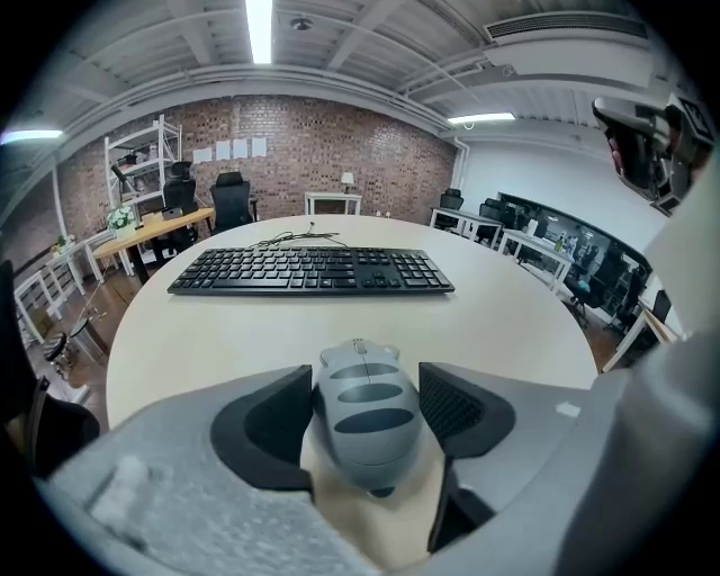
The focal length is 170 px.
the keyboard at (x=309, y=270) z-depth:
0.24 m
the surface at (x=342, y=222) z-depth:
0.67 m
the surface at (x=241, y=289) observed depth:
0.20 m
